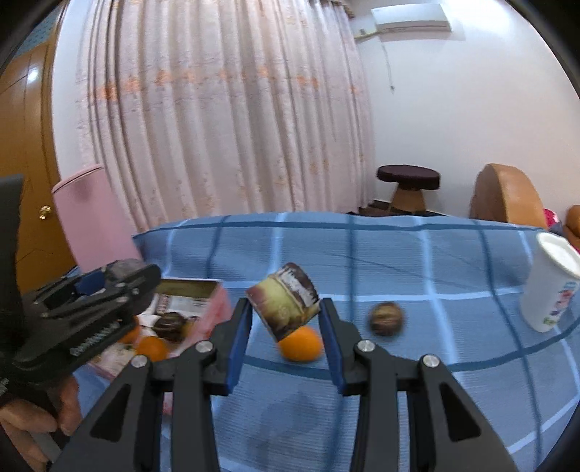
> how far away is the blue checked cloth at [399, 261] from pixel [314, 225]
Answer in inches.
5.1
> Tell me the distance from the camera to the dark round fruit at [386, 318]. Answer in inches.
7.5
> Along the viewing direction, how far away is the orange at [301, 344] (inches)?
7.1
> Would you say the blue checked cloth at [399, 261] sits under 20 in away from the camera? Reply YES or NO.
YES.
